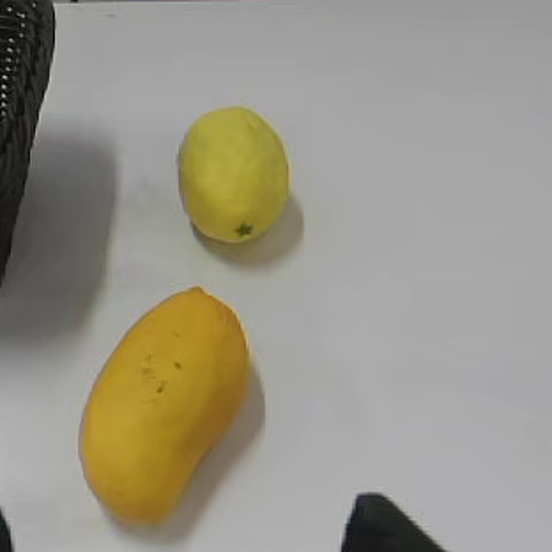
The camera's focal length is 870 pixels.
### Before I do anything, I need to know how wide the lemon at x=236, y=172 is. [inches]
2.3 inches wide.

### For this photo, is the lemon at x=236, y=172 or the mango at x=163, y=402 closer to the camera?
the mango

